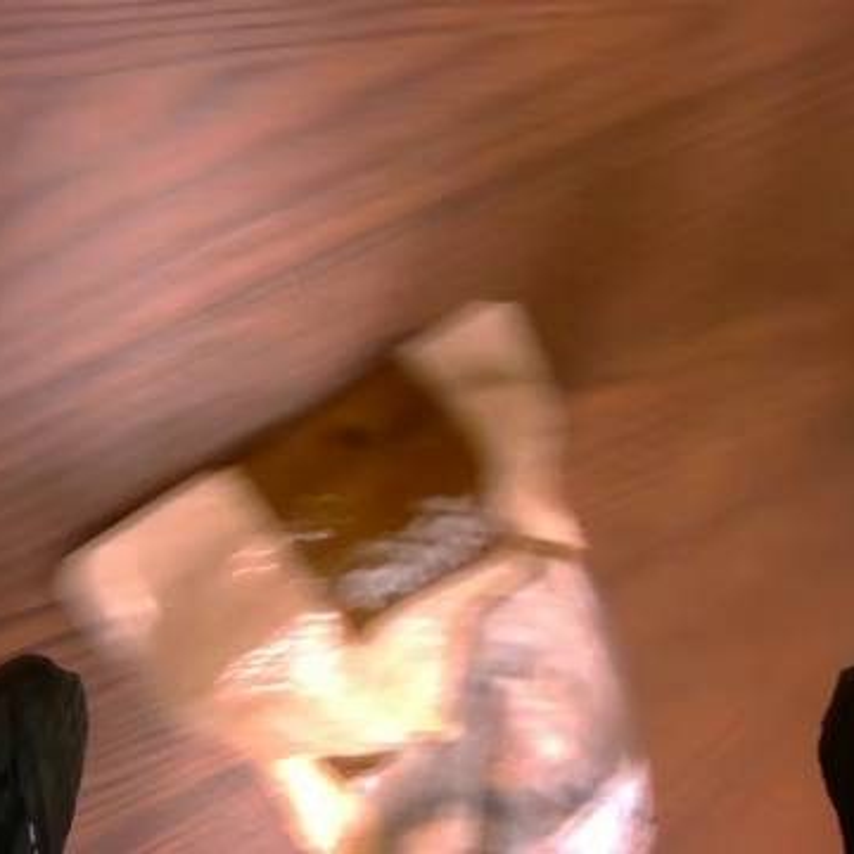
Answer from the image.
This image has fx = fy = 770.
Q1. Does the packet seen at [342, 594] lie closer than 7.7 inches to the tips of the claw? True or false?
A1. true

